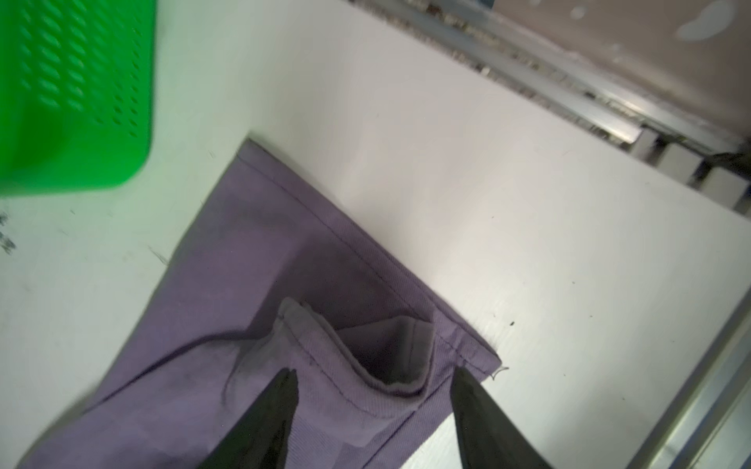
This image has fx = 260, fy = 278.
the depth at the green basket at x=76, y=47?
=> 14.3 centimetres
Compute the lateral displacement of the green basket from the center of the fingertips.
=> 16.3 centimetres left
Gripper vs the green basket in the camera picture: move up or move down to point straight at it?
=> up
